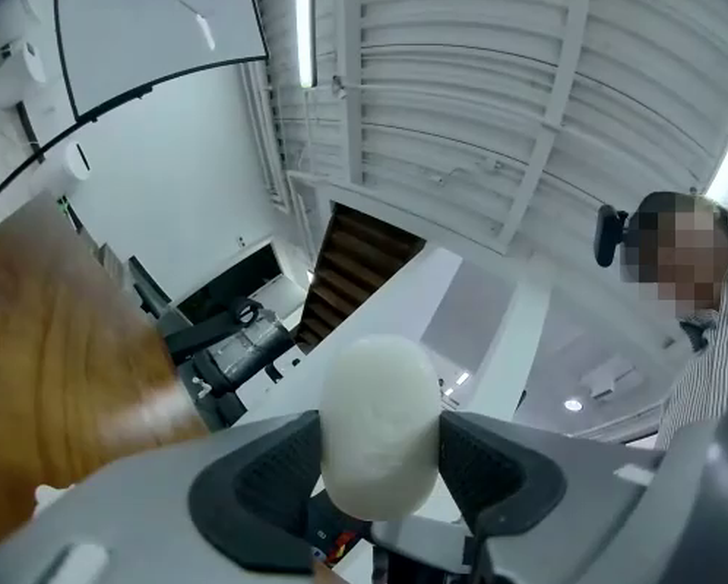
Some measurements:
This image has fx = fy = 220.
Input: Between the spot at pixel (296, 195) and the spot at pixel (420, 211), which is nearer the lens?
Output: The spot at pixel (420, 211).
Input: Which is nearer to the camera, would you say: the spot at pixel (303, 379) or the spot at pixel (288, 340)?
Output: The spot at pixel (303, 379).
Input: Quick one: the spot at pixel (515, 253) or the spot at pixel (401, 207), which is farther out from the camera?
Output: The spot at pixel (401, 207).
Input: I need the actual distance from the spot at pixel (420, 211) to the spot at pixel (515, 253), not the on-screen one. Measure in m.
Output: 0.93 meters.
